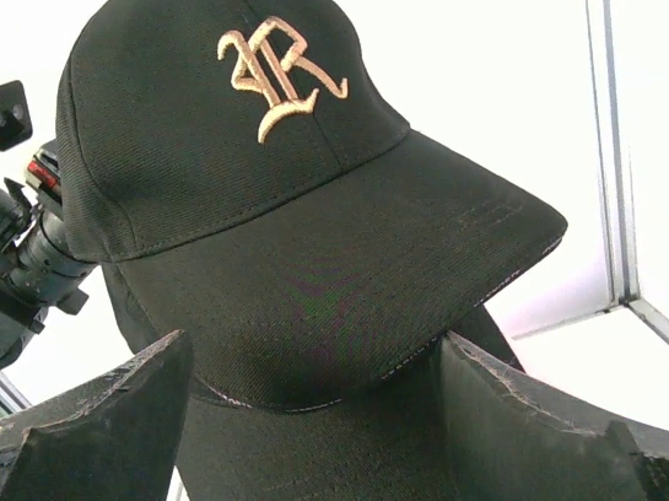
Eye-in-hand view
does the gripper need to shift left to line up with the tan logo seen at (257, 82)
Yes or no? yes
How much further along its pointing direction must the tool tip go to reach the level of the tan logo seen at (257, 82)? 10.1 centimeters
